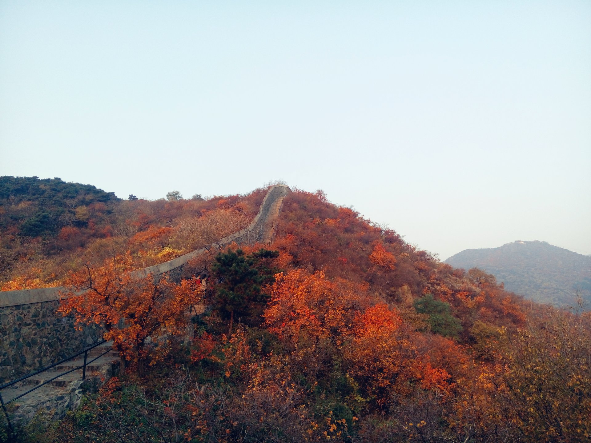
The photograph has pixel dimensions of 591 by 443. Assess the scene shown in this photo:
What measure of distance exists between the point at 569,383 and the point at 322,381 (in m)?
7.16

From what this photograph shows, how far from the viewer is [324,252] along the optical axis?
2350 centimetres

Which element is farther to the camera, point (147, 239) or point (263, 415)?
point (147, 239)

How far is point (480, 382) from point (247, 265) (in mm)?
8509

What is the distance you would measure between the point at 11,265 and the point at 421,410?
20661 mm

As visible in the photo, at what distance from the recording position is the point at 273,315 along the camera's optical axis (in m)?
13.4

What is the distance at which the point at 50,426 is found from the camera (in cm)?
690

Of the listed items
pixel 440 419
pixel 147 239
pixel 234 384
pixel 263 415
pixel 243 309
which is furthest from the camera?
pixel 147 239

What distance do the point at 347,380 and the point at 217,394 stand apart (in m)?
5.27

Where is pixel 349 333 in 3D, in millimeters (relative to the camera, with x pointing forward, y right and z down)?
(13977, 2162, 4452)

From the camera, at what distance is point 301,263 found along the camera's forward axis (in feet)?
67.7

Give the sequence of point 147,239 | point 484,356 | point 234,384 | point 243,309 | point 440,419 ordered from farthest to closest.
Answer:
point 147,239 > point 484,356 > point 243,309 > point 234,384 > point 440,419

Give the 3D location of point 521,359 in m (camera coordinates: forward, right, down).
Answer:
(7.75, 4.99, 3.05)

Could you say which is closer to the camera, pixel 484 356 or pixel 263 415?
pixel 263 415

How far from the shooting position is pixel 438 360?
14312 mm

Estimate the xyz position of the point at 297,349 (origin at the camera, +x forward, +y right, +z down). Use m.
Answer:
(11.88, 0.07, 4.35)

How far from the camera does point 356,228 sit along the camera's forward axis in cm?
3116

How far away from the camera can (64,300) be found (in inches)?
361

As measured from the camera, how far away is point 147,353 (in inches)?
372

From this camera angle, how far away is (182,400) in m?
7.71

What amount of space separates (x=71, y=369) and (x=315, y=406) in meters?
6.39

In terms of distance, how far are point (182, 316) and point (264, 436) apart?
4.17 metres
